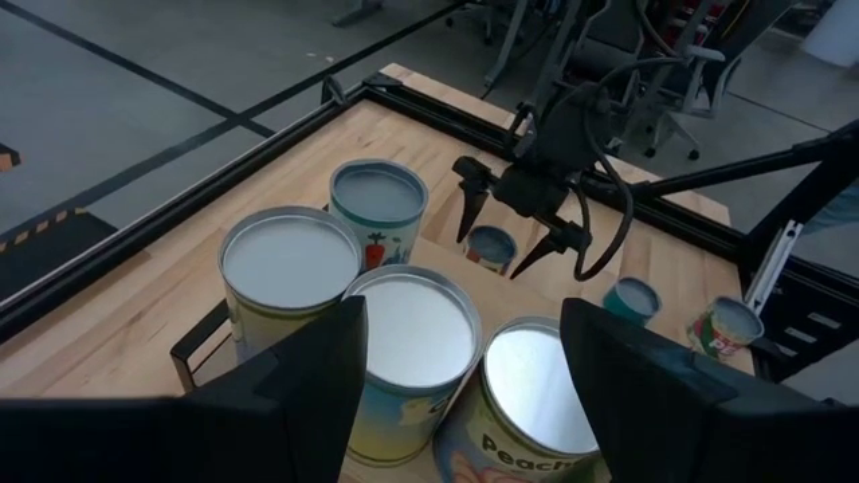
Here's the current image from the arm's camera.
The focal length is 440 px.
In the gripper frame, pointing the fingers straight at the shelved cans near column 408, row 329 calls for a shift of 0.8 inches left and 1.6 inches down.
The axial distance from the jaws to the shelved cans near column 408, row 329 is 2.6 inches.
